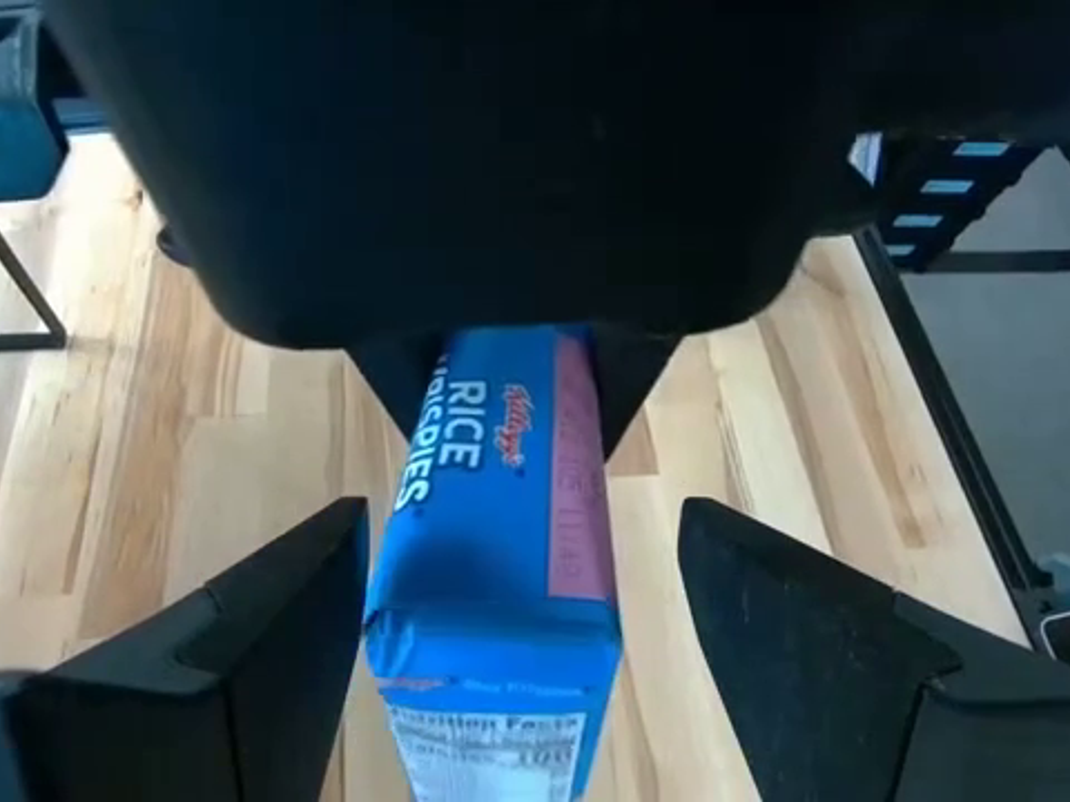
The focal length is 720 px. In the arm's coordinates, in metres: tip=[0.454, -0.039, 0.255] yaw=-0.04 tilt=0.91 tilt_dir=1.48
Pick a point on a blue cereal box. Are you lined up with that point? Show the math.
Blue cereal box: pixel (491, 604)
Going straight down, the gripper lands at: (534, 532)
Offset right in the image ≈ -0.007 m
Offset up in the image ≈ -0.009 m
Image right, in the arm's axes = (cos(yaw), sin(yaw)) = (cos(-0.04), sin(-0.04)) = (0.999, -0.040)
Image up, in the arm's axes = (-sin(yaw), cos(yaw)) = (0.040, 0.999)
Move = offset right · image right + offset up · image up = -0.007 · (0.999, -0.040) + (-0.009) · (0.040, 0.999) = (-0.007, -0.009) m
Target = tip + move = (0.454, -0.039) + (-0.007, -0.009) = (0.447, -0.048) m
Length of the move = √((-0.007)² + (-0.009)²) = 0.011 m
Lined up (within 0.02 m)? 0.011 < 0.02, so yes
